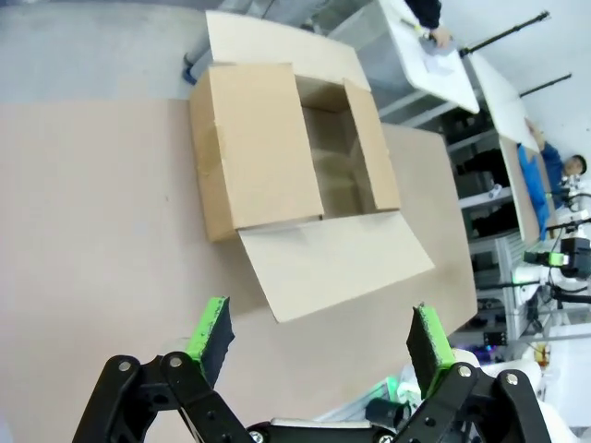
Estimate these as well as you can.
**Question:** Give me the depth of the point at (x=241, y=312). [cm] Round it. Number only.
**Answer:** 51

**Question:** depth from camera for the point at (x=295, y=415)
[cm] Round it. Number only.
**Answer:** 53

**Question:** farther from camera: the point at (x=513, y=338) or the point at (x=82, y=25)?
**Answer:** point at (x=513, y=338)

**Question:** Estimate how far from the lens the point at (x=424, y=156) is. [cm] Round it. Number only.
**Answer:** 90

